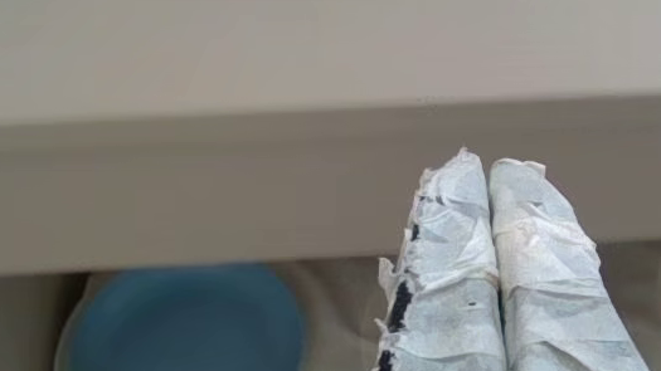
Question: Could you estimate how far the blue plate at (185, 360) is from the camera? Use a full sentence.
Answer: The blue plate at (185, 360) appears at a camera distance of 70.4 cm.

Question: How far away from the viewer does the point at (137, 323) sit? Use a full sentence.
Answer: From the viewpoint of this photo, the point at (137, 323) is 72.5 cm away.

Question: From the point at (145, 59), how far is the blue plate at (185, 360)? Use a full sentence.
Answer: From the point at (145, 59) to the blue plate at (185, 360) it is 43.3 cm.

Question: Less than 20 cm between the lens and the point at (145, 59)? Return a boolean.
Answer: False

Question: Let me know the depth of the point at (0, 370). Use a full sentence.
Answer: From the lens, the point at (0, 370) is about 61.9 cm away.

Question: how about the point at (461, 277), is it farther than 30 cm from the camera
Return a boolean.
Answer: False

